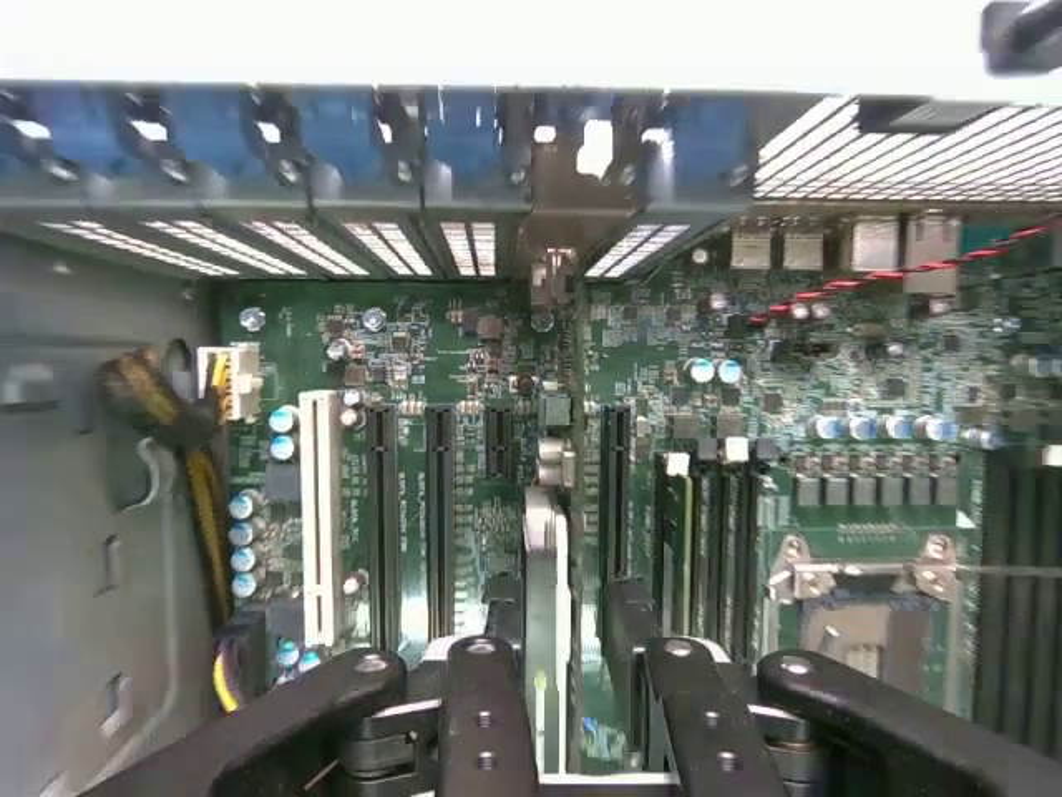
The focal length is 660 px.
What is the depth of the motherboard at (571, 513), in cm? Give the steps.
True size ≈ 27.3 cm
Opposite edges: (232, 533), (984, 489)
Apparent size = √((984 − 232)² + (533 − 489)²) = 753 px
Distance from the camera = focal length × true size ÷ apparent size = 660 × 27.3 ÷ 753 = 23.9 cm
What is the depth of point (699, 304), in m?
0.232
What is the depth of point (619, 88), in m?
0.080
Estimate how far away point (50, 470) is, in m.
0.150
